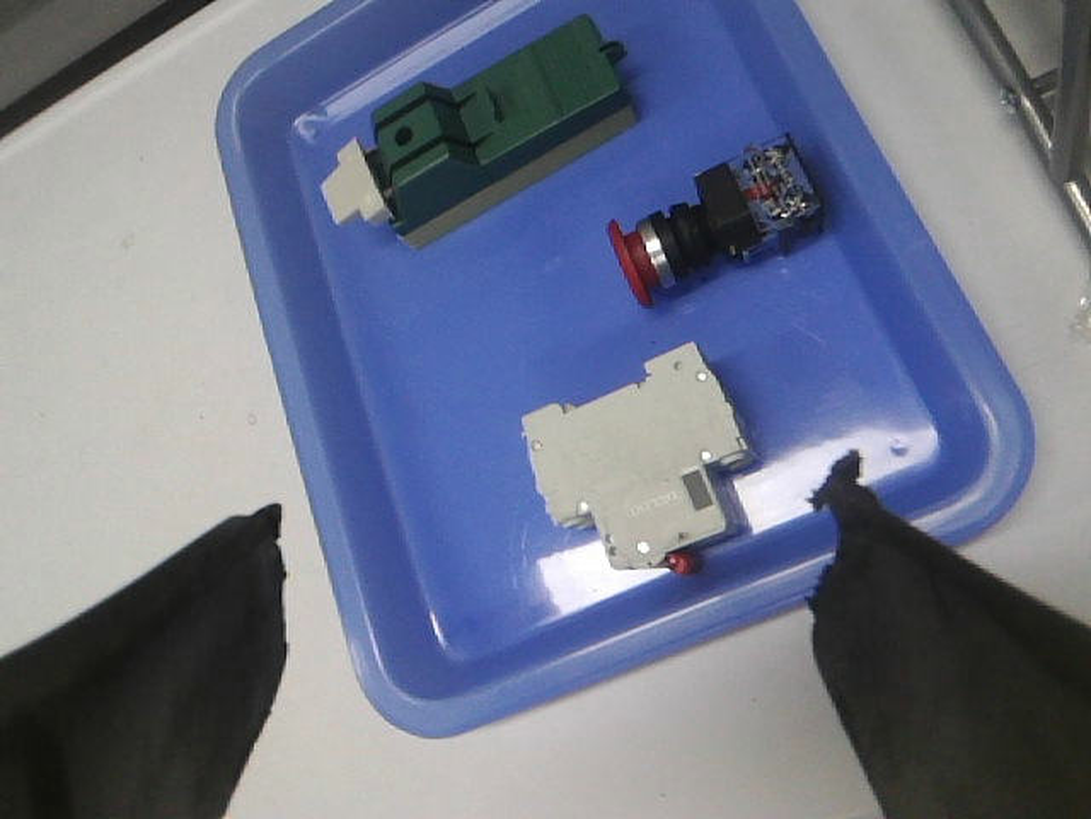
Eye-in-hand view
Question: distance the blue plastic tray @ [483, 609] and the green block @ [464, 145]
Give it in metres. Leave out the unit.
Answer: 0.193

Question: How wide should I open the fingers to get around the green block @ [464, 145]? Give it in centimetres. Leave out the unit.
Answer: 5.1

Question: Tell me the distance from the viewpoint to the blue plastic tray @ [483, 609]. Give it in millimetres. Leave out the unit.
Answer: 345

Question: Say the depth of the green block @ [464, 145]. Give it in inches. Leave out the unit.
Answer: 13.9

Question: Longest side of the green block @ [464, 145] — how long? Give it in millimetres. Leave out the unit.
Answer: 119

